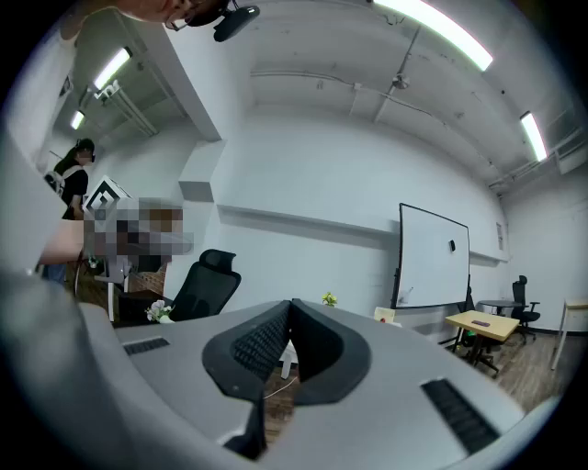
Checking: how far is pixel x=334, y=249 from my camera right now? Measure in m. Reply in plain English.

The depth is 1.29 metres.

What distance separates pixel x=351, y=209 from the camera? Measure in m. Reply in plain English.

Roughly 1.20 metres from the viewpoint.

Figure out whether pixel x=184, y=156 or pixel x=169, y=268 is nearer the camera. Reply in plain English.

Pretty sure it's pixel x=169, y=268.

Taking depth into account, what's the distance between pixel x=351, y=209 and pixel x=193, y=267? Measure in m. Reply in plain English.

Estimated: 1.45 metres.

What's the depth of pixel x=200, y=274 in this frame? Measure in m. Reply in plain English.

I'd estimate 0.94 metres.

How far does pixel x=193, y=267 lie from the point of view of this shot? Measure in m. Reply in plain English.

0.98 metres.

